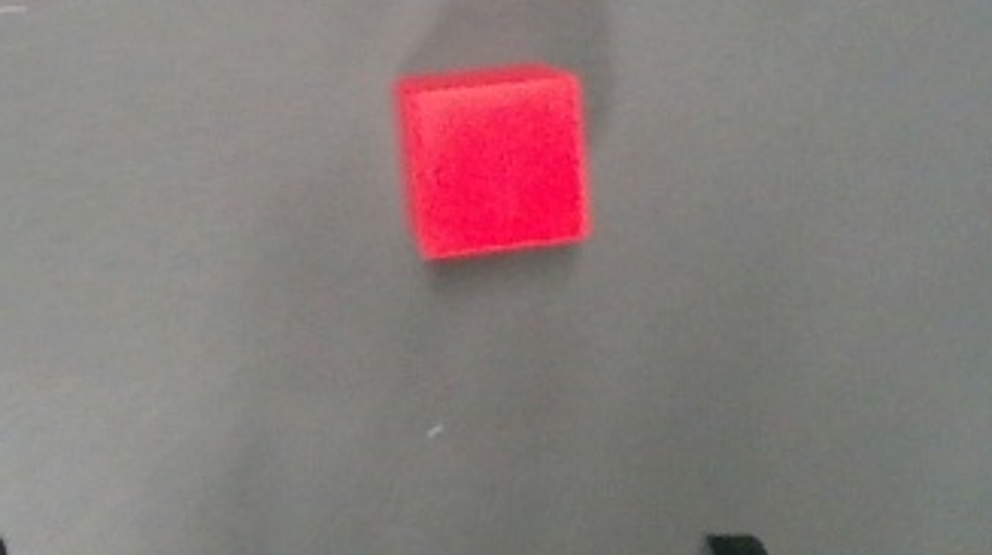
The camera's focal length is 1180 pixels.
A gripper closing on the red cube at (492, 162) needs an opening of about 3.8 centimeters.
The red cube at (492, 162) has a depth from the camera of 23.9 centimeters.
